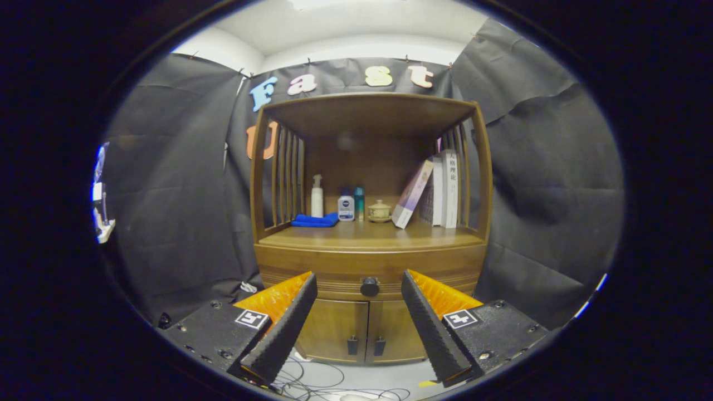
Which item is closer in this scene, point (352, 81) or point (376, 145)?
point (376, 145)

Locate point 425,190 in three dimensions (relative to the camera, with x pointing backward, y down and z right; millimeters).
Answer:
(-610, -53, 228)

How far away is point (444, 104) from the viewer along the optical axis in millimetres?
350

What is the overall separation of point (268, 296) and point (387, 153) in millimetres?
701

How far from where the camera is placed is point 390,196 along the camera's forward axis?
2.327 feet

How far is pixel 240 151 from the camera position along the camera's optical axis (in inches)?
35.83

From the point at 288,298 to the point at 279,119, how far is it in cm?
52.8

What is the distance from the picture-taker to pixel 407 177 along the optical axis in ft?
2.301

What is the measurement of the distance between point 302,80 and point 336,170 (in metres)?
0.999

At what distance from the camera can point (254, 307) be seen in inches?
2.82

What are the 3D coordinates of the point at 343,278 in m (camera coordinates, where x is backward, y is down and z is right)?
(-0.339, 0.179, -0.038)

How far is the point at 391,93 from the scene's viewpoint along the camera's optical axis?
1.100 feet

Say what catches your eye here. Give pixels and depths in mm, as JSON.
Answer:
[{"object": "lidded cup", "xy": [379, 211], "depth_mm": 640}, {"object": "drawer", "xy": [356, 278], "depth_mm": 338}, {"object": "blue cloth", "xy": [315, 220], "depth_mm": 581}]

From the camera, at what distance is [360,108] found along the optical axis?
413 mm

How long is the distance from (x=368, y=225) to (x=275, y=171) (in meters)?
0.352

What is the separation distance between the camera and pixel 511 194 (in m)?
0.681

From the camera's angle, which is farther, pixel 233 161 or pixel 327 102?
pixel 233 161

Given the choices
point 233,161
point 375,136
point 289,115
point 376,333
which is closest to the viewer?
point 376,333
